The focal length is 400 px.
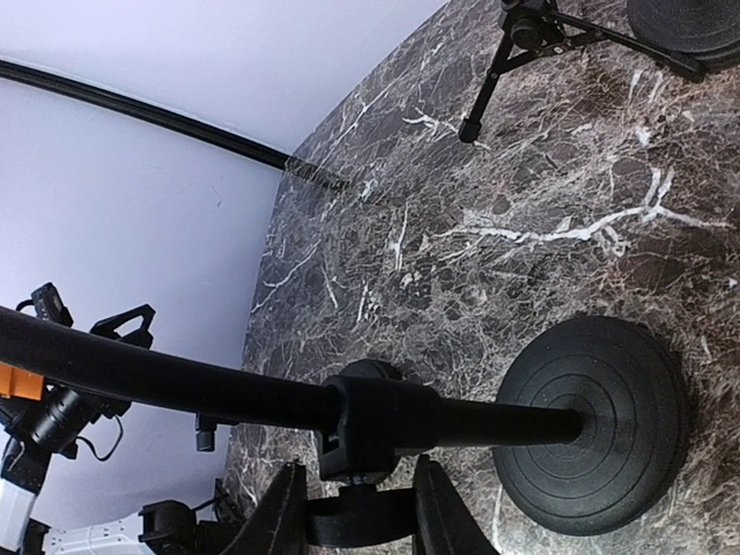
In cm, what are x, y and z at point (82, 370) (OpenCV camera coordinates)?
(-6.0, 2.0, 7.0)

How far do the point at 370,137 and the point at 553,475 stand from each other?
0.44m

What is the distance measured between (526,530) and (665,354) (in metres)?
0.12

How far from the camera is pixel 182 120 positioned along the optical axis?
2.550 feet

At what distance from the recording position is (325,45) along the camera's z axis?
562 millimetres

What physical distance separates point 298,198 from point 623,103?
56.7 centimetres

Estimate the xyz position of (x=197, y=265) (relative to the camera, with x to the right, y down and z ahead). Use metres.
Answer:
(-0.334, -0.027, 0.772)

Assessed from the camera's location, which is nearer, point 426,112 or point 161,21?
point 426,112

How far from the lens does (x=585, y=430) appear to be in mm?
160

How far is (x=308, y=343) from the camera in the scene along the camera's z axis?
486mm

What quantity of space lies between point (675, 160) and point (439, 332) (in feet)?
0.66

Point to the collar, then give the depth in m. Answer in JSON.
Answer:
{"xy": [377, 421], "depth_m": 0.093}

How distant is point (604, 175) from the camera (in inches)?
7.82

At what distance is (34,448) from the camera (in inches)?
12.15

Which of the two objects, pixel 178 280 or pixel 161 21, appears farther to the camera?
pixel 178 280

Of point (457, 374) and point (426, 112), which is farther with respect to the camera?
point (426, 112)

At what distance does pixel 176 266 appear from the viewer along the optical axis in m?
0.75

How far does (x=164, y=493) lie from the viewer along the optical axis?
2.069ft
